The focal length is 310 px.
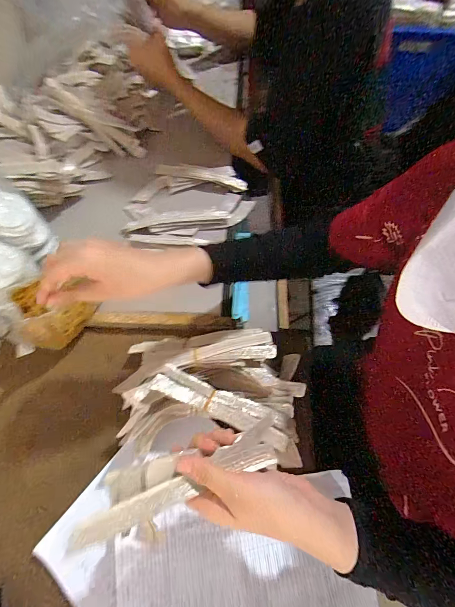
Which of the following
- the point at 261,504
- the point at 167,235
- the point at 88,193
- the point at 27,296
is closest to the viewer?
the point at 261,504

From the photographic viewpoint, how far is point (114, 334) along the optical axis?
1.634 ft

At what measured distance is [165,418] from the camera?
0.409 m

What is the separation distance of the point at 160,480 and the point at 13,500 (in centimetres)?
29.8

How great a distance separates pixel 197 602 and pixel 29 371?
1.267ft

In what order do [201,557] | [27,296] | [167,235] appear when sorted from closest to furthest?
[201,557]
[27,296]
[167,235]

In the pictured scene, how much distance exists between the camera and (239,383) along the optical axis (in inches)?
16.92

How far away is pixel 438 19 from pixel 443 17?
0.015 metres

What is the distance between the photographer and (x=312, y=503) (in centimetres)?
26.1

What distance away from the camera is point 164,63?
0.679m

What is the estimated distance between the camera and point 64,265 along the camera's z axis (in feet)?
1.033

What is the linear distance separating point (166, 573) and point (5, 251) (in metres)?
0.492

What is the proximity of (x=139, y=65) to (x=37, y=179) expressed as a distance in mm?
346

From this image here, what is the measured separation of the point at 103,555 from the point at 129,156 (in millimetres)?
681

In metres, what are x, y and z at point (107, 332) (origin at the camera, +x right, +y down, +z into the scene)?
(-0.195, 0.048, 0.499)

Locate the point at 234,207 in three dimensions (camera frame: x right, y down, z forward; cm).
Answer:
(1.2, -18.1, 58.0)

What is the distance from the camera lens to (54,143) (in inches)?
23.98

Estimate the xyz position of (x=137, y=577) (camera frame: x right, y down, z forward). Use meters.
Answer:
(-0.104, 0.317, 0.354)

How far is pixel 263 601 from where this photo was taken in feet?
1.122

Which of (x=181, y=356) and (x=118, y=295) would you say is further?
(x=181, y=356)

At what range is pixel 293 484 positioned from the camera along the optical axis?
275 mm

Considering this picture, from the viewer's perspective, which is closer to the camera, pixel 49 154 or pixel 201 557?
pixel 201 557

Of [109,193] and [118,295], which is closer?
[118,295]
